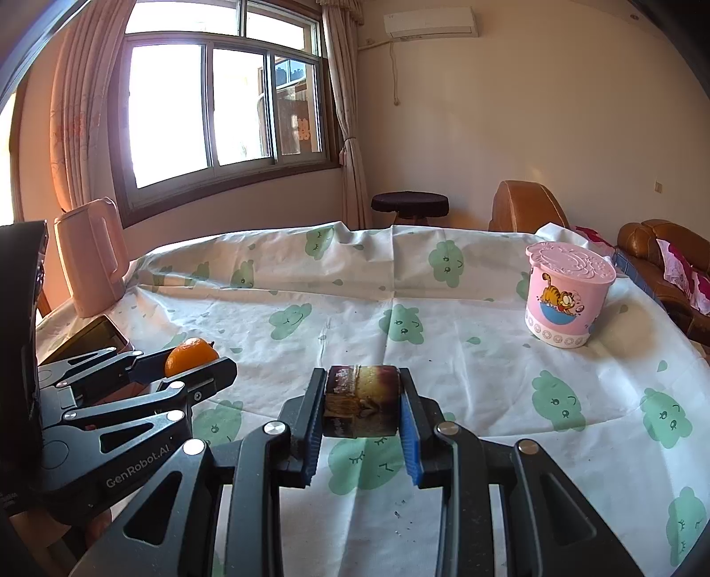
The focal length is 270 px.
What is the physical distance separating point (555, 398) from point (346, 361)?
18.3 cm

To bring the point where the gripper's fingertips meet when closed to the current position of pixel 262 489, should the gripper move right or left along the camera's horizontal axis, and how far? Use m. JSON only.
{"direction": "left", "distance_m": 0.024}

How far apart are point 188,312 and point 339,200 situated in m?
2.12

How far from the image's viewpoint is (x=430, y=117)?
1.85 m

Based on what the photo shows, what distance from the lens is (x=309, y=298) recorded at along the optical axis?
0.33 meters

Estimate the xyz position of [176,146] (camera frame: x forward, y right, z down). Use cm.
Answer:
(102.1, -96.4, -84.5)

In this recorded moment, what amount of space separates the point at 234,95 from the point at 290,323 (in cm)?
176.5

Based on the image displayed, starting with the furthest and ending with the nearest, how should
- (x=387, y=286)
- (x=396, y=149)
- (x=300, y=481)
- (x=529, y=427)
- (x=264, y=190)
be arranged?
(x=396, y=149)
(x=264, y=190)
(x=387, y=286)
(x=529, y=427)
(x=300, y=481)

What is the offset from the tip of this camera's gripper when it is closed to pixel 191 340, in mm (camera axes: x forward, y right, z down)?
(18, -106, -15)

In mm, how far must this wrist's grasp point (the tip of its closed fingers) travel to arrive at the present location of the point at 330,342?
130

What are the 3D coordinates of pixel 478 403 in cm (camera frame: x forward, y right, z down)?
(18.0, 9.0, 7.3)

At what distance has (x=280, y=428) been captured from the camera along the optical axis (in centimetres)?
7.4

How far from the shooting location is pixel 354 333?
0.865 feet

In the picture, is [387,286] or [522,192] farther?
[522,192]

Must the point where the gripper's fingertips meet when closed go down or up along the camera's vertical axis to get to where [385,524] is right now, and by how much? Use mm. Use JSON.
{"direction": "down", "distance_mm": 82}

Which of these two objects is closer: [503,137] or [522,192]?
[522,192]

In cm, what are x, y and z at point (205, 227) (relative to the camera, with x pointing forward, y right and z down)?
(125.2, -81.7, -41.9)

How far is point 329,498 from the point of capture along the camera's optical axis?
0.420ft

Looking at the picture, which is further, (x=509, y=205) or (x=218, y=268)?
(x=509, y=205)

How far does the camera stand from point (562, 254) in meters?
0.22

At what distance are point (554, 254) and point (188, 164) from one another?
63.42 inches

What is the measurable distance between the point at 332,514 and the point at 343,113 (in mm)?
2394

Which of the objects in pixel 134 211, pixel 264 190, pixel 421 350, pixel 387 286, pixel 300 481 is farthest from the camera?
pixel 264 190

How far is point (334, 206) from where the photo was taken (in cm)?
220.5

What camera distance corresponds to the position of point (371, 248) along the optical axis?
1.137 feet

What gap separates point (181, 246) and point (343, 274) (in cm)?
33.1

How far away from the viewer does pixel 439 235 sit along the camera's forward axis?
342 mm
